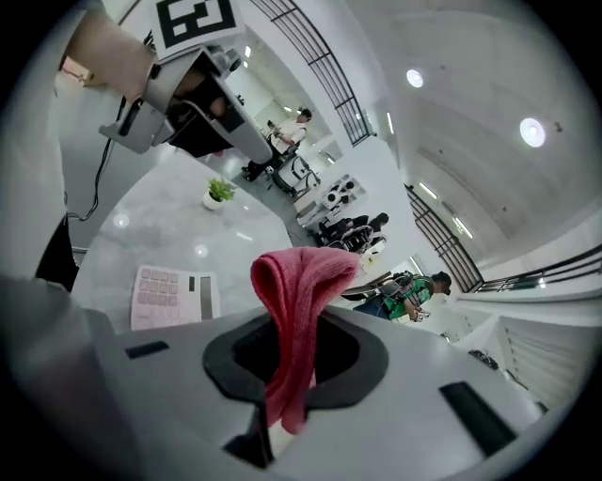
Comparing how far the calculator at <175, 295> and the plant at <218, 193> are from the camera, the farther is the plant.
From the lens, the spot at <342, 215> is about 3.64 meters away.
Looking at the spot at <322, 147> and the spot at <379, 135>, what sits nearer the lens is the spot at <322, 147>.
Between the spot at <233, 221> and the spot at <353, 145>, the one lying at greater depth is the spot at <353, 145>.
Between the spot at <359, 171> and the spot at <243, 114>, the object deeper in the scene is the spot at <359, 171>.
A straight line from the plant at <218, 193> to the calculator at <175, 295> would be 0.30 meters long.
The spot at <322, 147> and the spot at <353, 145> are 1.19 meters apart.
